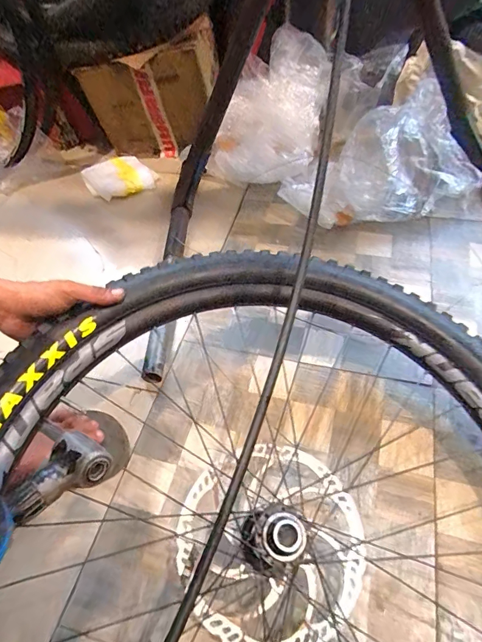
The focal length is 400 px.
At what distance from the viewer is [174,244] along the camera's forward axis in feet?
2.64

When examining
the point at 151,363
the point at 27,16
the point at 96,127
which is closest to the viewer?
the point at 151,363

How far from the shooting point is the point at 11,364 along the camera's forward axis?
17.21 inches

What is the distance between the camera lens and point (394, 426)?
56.5cm

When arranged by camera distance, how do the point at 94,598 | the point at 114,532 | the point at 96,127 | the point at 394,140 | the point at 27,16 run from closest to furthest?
the point at 94,598, the point at 114,532, the point at 394,140, the point at 27,16, the point at 96,127

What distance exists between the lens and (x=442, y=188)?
0.77 metres

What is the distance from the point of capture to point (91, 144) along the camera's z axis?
110.8cm

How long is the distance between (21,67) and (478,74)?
3.556 feet

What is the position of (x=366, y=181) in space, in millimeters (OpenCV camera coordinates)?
(242, -270, 781)

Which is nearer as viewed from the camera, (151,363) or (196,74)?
(151,363)

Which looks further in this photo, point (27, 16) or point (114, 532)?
point (27, 16)

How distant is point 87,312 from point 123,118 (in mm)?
754

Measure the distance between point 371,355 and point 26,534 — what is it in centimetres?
52.4

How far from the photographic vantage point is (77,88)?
1007mm

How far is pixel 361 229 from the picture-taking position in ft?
2.62

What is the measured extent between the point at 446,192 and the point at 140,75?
0.71m

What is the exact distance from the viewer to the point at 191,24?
0.88 metres

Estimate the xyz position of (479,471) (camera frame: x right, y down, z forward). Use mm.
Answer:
(305, 193, 517)

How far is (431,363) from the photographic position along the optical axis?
0.50m

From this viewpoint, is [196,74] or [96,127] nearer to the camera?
[196,74]

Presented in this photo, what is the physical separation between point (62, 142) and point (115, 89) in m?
0.27

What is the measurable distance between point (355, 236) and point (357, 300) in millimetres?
311

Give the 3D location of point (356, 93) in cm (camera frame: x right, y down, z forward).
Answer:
(26.0, -51.4, 91.1)
